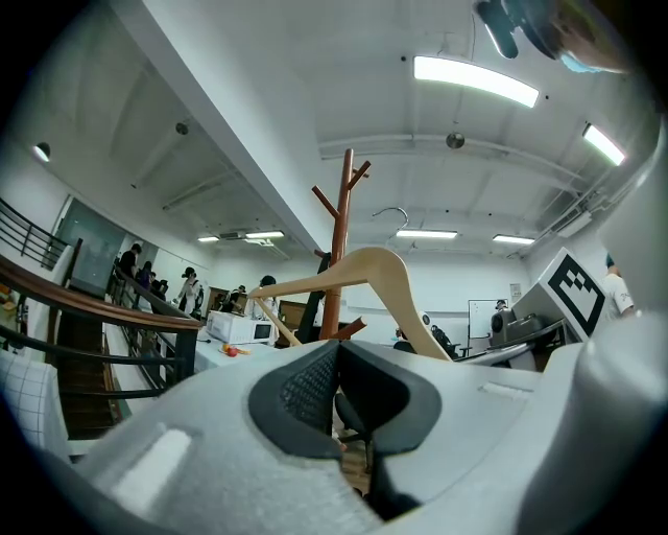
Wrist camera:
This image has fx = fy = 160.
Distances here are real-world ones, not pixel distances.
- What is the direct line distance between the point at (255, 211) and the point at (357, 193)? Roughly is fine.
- I get 256 cm.
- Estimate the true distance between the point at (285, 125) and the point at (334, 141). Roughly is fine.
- About 85 cm.
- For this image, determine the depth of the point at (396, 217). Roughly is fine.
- 327 cm or so.
